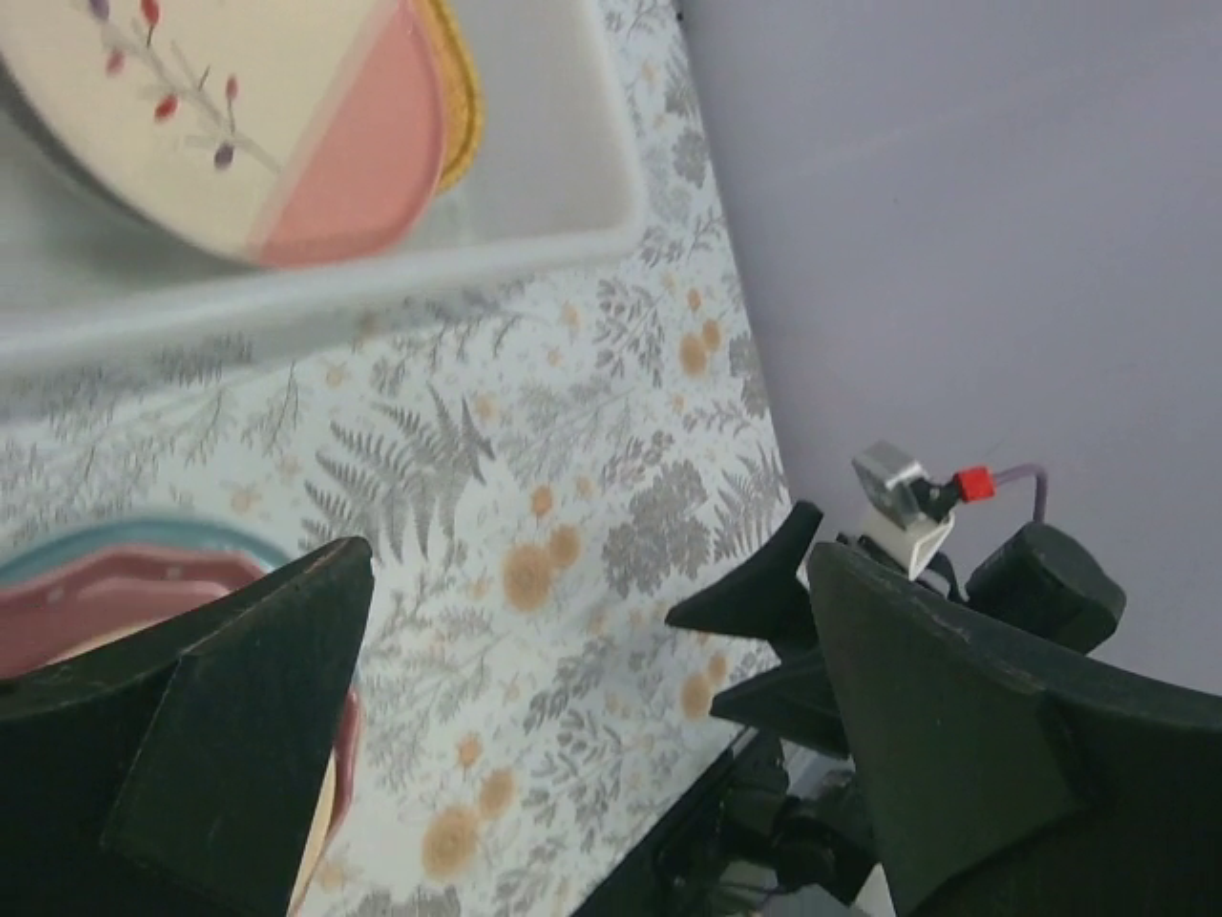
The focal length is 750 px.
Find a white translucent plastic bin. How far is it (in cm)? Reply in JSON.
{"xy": [96, 285], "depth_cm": 34.3}
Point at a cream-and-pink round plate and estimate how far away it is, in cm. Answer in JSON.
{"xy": [270, 128], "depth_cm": 34.4}
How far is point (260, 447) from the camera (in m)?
0.395
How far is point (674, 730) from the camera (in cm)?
62.3
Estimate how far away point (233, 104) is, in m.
0.333
